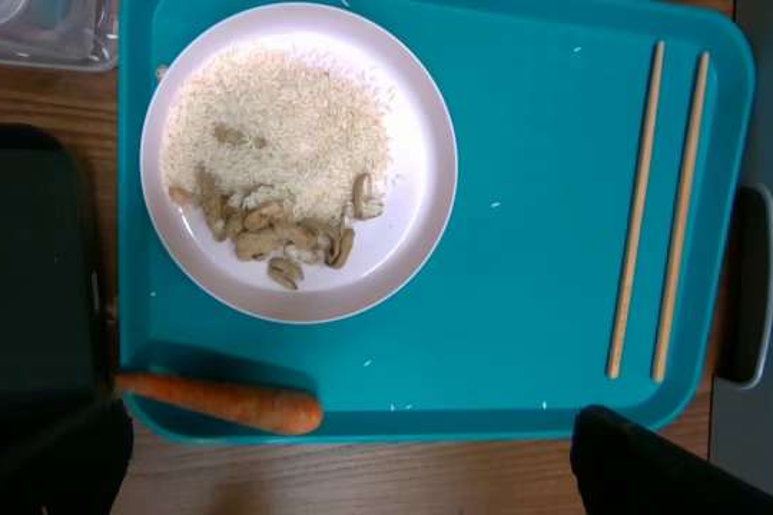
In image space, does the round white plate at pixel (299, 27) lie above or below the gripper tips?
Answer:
Above.
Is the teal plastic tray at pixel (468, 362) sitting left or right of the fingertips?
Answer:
right
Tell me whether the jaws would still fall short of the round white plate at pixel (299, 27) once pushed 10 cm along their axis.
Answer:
Yes.
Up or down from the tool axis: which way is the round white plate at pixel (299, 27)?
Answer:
up
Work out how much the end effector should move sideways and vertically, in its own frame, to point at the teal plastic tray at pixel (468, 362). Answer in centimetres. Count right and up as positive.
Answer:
[8.2, -14.0]
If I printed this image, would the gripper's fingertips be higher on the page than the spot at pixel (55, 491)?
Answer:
Yes.
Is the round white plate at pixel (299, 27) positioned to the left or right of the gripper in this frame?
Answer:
left
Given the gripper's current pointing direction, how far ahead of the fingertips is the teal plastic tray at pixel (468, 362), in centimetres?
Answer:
19.4
